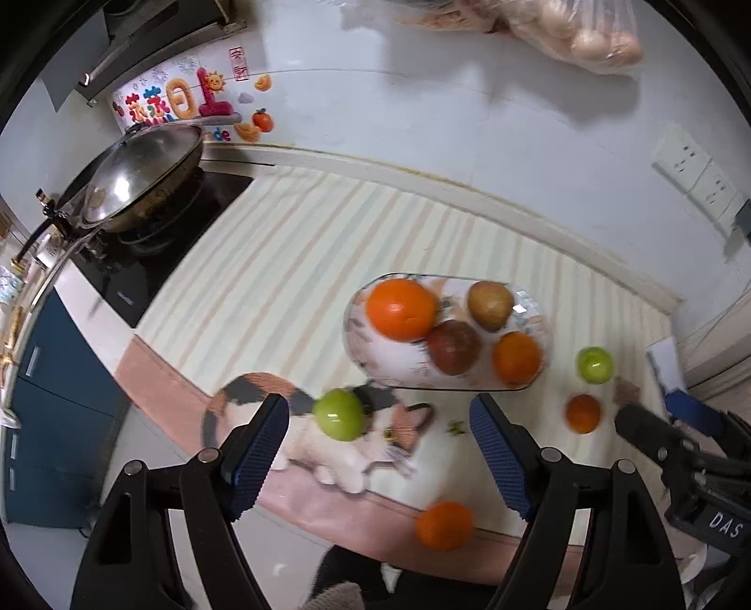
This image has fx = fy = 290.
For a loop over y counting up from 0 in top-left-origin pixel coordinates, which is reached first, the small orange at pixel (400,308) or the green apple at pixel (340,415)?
the small orange
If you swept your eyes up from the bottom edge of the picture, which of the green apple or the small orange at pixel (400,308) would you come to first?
the green apple
